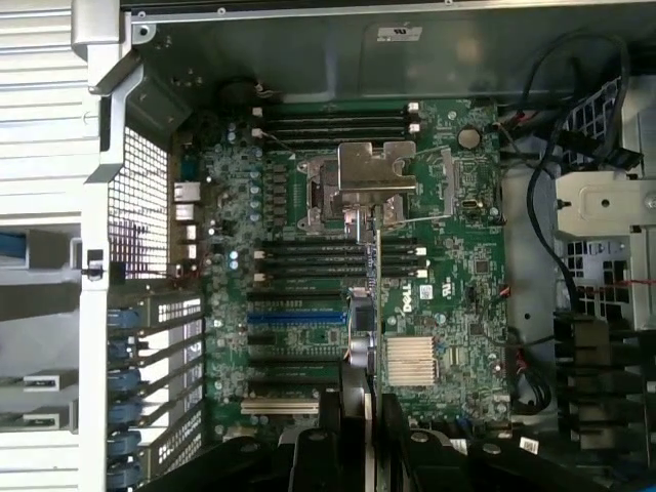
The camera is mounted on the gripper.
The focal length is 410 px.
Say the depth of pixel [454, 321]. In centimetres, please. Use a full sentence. From the viewpoint of this photo, pixel [454, 321] is 37.6 centimetres away.
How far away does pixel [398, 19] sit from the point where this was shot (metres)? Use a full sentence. In this image, the depth of pixel [398, 19] is roughly 0.265 metres.
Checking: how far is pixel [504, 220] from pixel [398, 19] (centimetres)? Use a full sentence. Pixel [504, 220] and pixel [398, 19] sit about 20.1 centimetres from each other.
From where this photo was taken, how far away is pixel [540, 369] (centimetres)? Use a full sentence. Pixel [540, 369] is at a depth of 37.3 centimetres.
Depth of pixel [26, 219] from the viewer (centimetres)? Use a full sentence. The distance between the lens and pixel [26, 219] is 42.2 centimetres.
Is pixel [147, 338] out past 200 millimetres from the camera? yes
